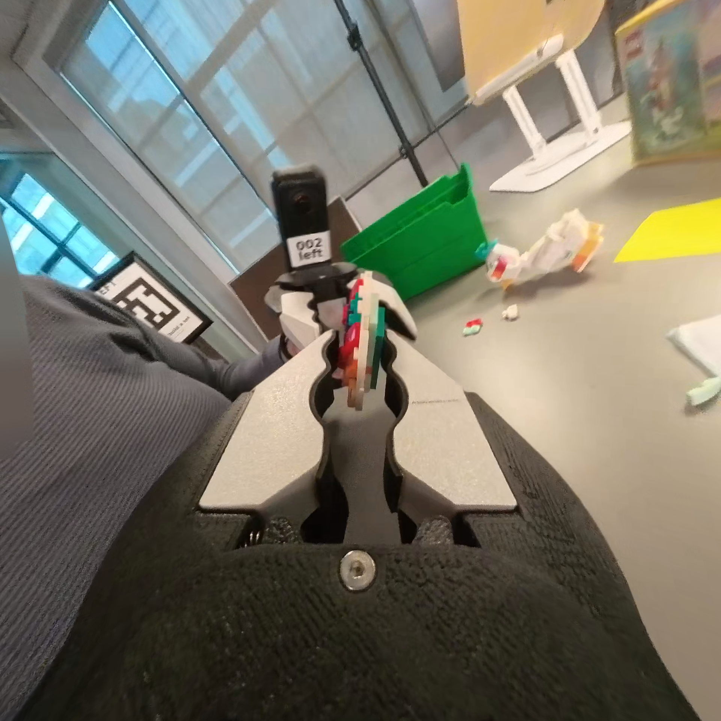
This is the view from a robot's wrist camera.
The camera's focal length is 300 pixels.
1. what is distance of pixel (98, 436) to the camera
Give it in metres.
around 0.233m
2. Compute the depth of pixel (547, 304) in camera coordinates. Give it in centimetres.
around 28.9cm
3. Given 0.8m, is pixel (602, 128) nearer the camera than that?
yes
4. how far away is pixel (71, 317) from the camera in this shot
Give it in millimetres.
around 283mm
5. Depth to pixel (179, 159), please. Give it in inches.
around 107.5in
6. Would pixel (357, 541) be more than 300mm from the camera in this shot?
no
